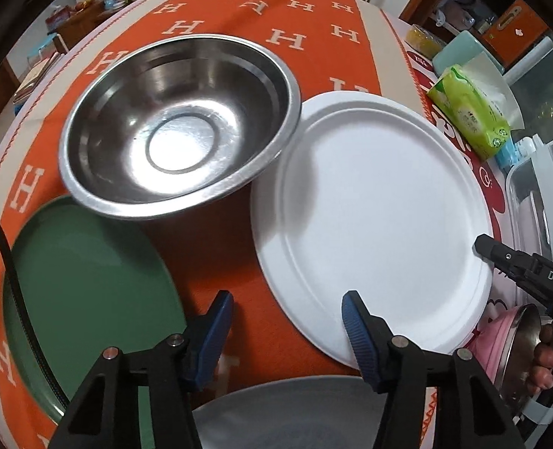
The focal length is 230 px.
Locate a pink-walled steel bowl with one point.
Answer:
(513, 343)

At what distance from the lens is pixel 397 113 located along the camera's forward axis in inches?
7.14

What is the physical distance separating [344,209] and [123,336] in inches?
6.84

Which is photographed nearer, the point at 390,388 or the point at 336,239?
the point at 390,388

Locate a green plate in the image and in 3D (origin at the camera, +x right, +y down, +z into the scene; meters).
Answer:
[90, 282], at (-0.125, 0.036, 0.115)

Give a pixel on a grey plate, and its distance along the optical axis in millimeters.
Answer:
[287, 427], 106 millimeters

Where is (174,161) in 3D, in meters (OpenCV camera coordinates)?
(-0.072, -0.045, 0.148)

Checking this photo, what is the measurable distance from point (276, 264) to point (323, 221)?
0.046m

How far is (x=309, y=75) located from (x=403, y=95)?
0.125 metres

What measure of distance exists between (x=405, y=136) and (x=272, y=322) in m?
0.202

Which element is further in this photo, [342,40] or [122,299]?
[342,40]

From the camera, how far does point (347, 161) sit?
0.170 meters

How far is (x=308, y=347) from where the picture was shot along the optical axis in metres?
0.133

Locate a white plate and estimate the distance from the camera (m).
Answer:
(370, 215), 0.163 m

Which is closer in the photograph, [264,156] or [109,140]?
[264,156]

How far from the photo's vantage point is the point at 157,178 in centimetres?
14.3

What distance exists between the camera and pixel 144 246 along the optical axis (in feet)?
0.412

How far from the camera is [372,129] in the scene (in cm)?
18.1

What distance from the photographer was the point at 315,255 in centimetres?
14.8

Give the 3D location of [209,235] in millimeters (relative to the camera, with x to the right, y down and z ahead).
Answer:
(-42, 6, 144)

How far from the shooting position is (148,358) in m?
0.059
